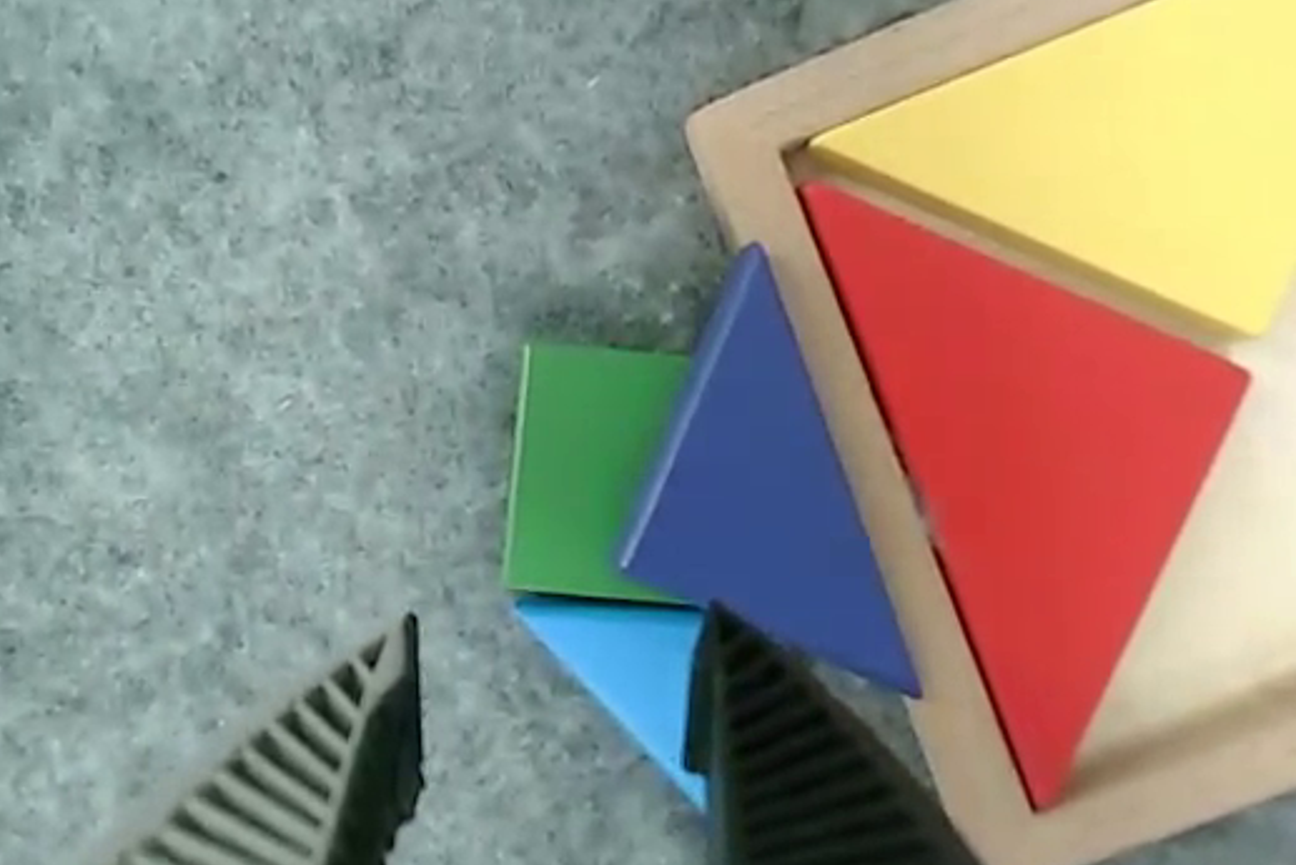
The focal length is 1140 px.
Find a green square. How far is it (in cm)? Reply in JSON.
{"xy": [595, 402], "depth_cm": 15.8}
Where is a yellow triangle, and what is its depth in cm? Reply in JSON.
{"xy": [1159, 146], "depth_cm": 15.0}
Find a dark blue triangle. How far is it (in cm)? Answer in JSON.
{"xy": [745, 520], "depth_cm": 15.0}
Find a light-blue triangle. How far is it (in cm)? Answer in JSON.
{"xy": [630, 653], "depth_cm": 15.9}
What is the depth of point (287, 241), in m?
0.176
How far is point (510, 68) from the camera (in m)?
0.173
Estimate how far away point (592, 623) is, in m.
0.159
